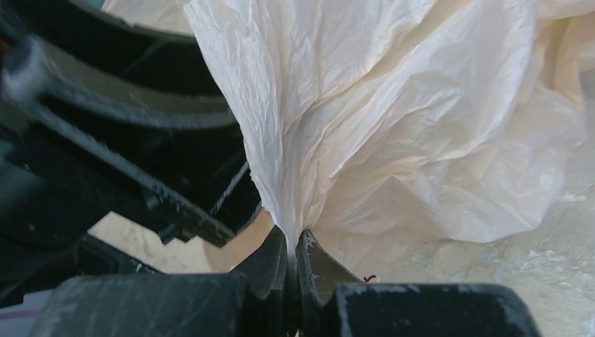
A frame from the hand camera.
Looking at this photo, would you say point (33,120) is nearer to the camera than point (220,179)? Reply YES or NO.
Answer: YES
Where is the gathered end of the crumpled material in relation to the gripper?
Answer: It is pinched between the two dark gripper fingers.
Distance of point (224,7) from camera < 20 centimetres? Reply YES or NO.
Answer: YES
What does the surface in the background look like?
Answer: It is a pale, off-white surface with a slightly mottled look.
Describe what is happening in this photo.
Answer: A thin, crumpled, whitish plastic bag is bunched together between two dark gripper fingers at the bottom of the view. The bag spreads out above the fingers over a pale surface. A blurry dark object with curved and straight edges fills much of the left side.
Would point (488,13) be more than 8 centimetres from the camera in this shot? Reply YES or NO.
Answer: YES
Looking at this photo, is the plastic bag near (423,103) farther from the camera than point (288,250)? Reply YES or NO.
Answer: YES
